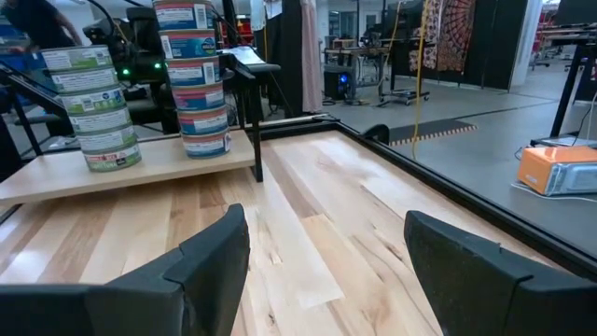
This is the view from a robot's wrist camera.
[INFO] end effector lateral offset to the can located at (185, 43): Left 0.19 meters
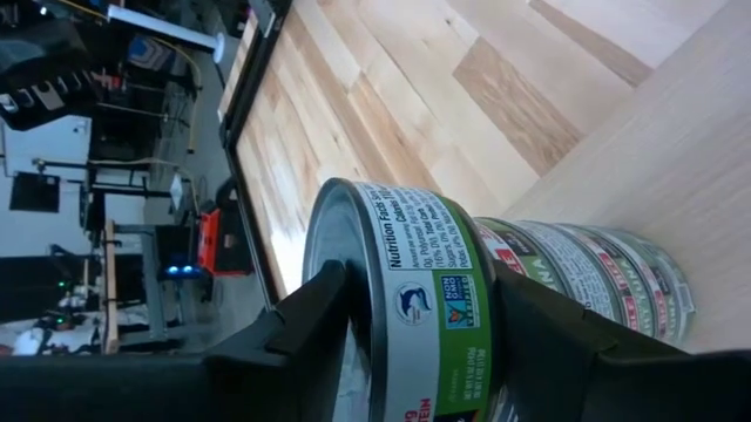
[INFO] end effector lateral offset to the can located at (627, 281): Right 0.10 meters
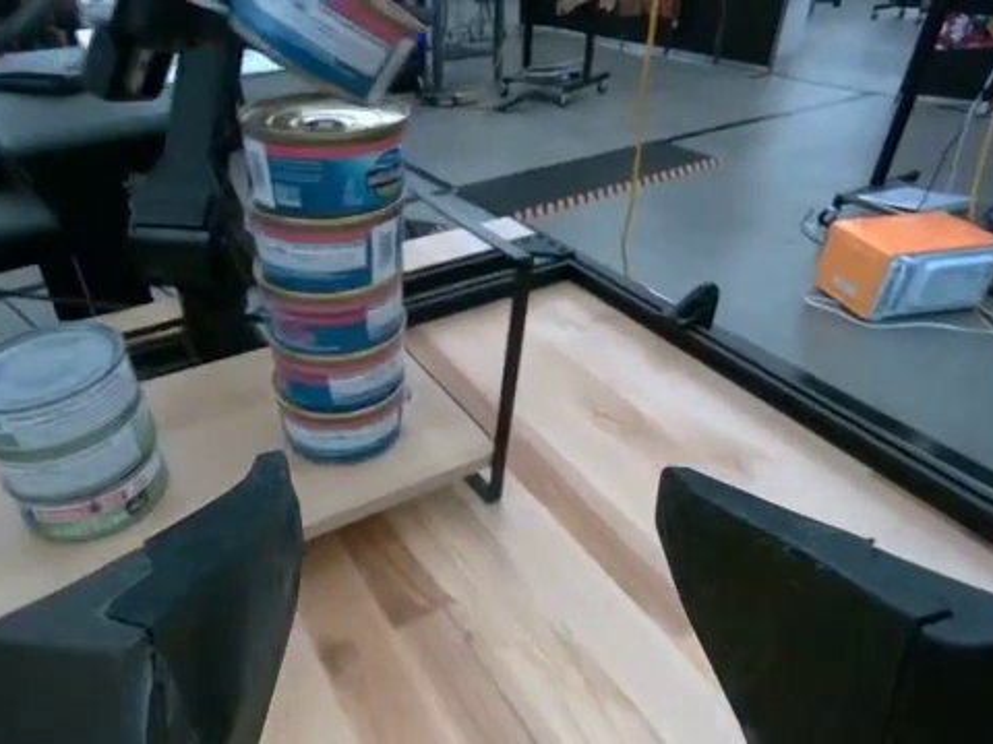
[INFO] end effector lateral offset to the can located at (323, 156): Left 0.06 meters
